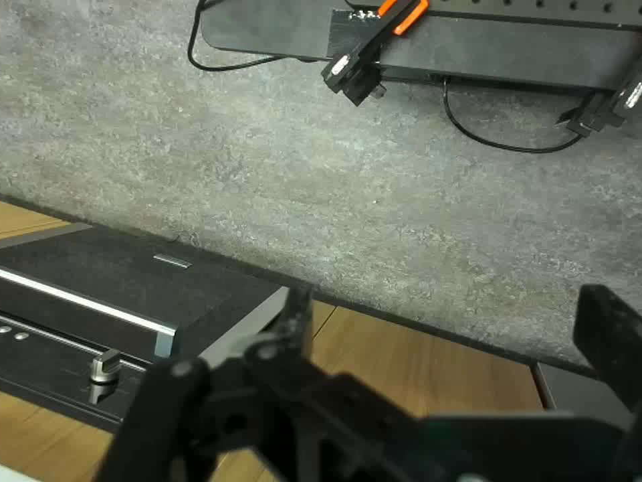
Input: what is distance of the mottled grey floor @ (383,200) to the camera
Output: I'd say 1.22 m.
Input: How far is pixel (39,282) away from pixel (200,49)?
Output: approx 0.71 m
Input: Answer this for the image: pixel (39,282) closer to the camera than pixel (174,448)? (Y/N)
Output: N
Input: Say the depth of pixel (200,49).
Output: That's 1.25 m.
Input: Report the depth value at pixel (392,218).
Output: I'd say 1.22 m.
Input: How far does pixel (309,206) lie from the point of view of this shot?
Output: Pixel (309,206) sits about 1.27 m away.
